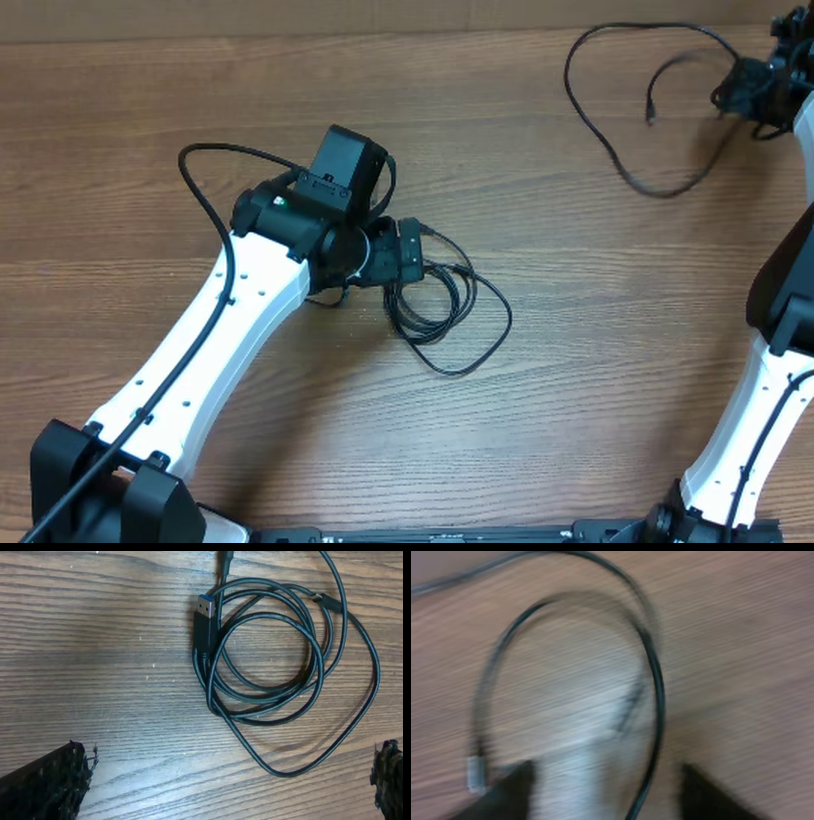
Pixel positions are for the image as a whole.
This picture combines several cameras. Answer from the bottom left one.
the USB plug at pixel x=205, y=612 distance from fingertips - 12.4 cm
